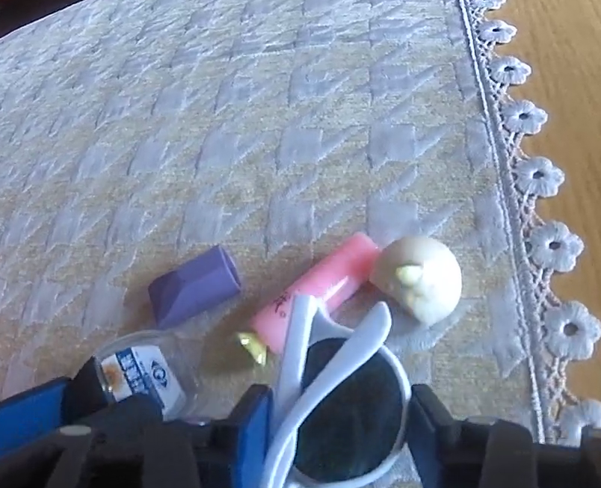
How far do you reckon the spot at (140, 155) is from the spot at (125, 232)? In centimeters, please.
About 5.3 cm
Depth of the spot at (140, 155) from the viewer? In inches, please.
About 11.5 in
